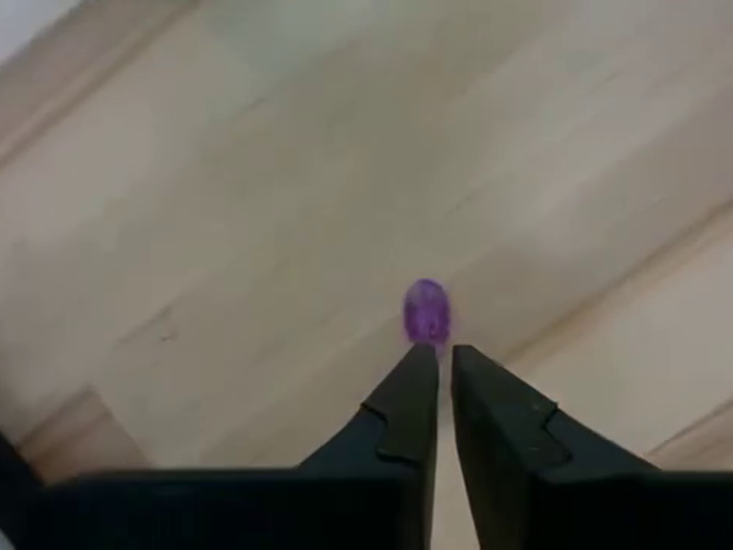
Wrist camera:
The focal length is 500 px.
Check: the surface at (590, 280) nearer than 30 centimeters to camera? Reply YES or NO. -> YES
Check: the surface at (245, 375) nearer than 8.3 centimeters to camera? Reply YES or NO. -> NO
Check: the surface at (293, 213) nearer than 9 centimeters to camera? Reply YES or NO. -> NO
Check: the surface at (78, 254) nearer than 10 centimeters to camera? Reply YES or NO. -> NO
Check: the surface at (684, 381) nearer than 10 centimeters to camera? Reply YES or NO. -> NO
